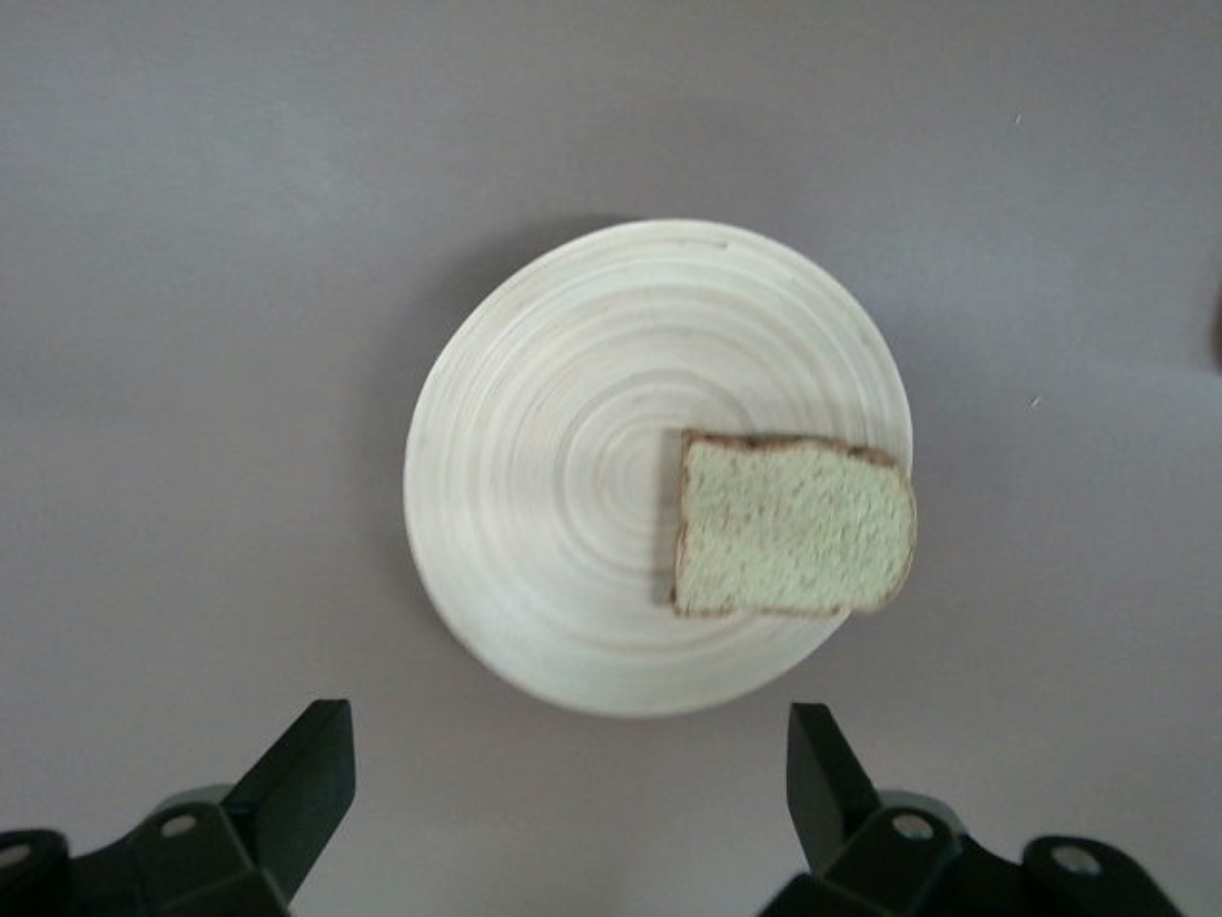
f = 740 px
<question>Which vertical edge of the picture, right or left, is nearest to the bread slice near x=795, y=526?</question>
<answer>Right</answer>
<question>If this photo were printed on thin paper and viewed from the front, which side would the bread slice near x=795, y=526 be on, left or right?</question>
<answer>Right</answer>
